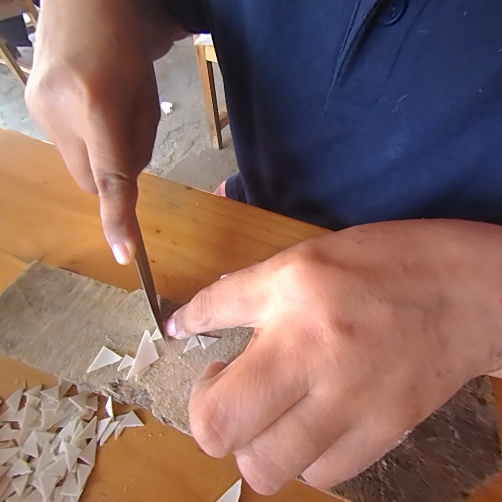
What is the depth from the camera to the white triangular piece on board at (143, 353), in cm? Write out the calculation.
Opposite edges: (148, 330), (127, 380)
Actual size parallel to the image plane ≈ 2.8 cm
Apparent size = √((148 - 127)² + (380 - 330)²) = 54 px
Focal length ≈ 250 px
Distance = focal length · actual size / apparent size = 250 · 2.8 / 54 = 13.0 cm
